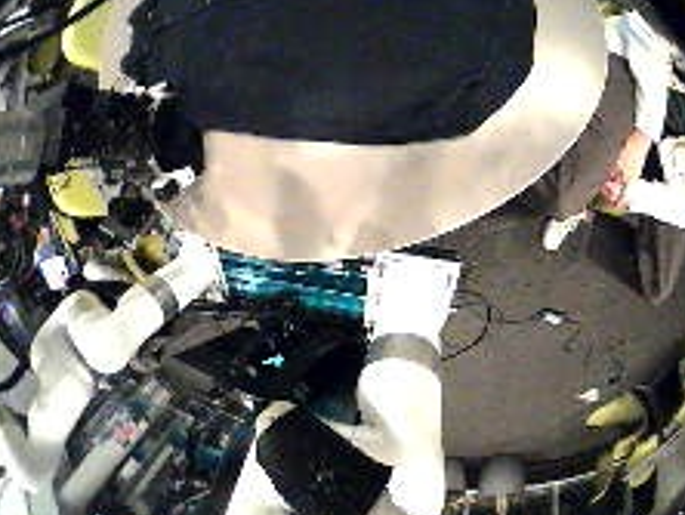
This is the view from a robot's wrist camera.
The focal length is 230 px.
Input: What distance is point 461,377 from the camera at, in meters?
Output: Depth: 1.314 meters.
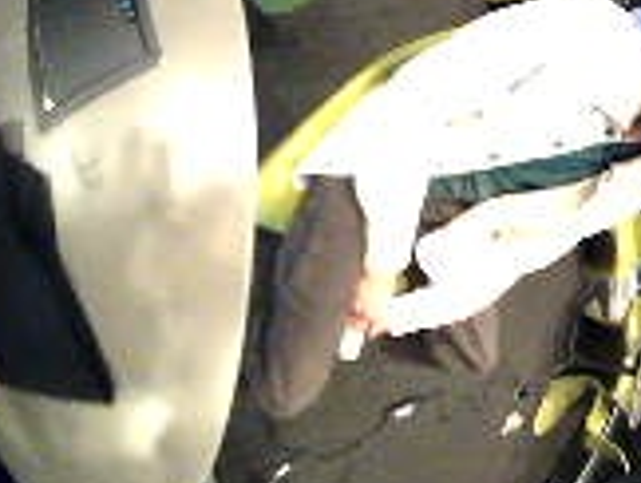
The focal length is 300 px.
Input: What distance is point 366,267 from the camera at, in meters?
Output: Depth: 0.521 meters.
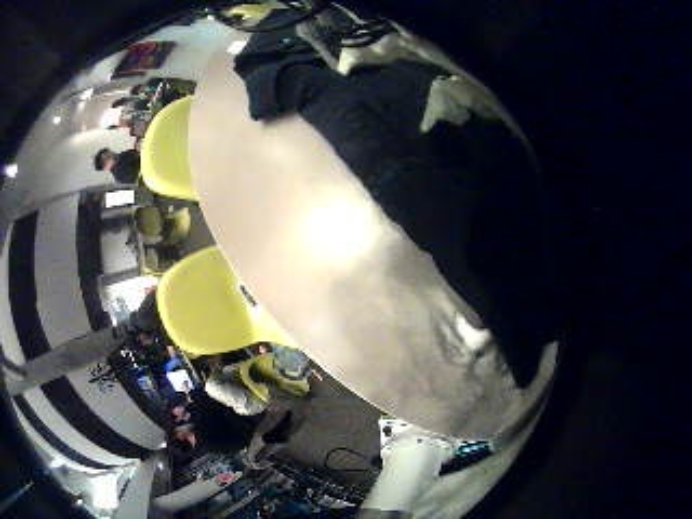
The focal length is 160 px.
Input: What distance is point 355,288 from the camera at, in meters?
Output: Depth: 0.103 meters.
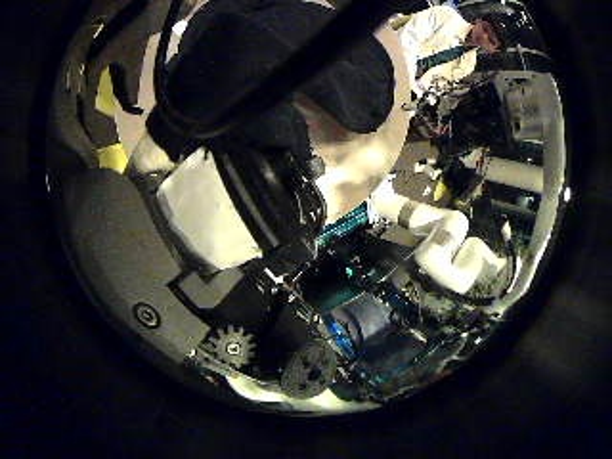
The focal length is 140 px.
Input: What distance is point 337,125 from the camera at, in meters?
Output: Depth: 0.344 meters.
